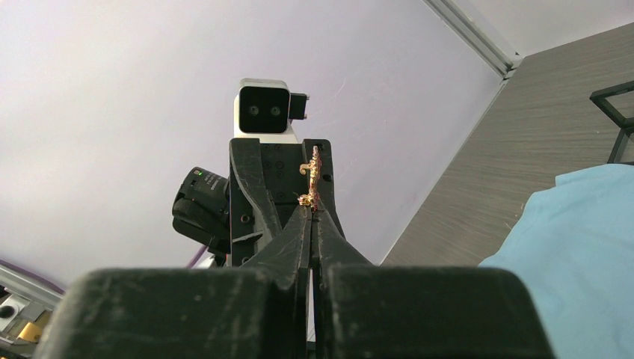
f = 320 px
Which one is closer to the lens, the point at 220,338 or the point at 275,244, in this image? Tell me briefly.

Pretty sure it's the point at 220,338.

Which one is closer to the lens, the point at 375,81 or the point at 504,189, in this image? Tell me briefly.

Pretty sure it's the point at 504,189.

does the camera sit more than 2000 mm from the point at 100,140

no

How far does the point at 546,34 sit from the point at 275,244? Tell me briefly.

834 mm or so.

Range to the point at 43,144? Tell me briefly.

About 632 mm from the camera.

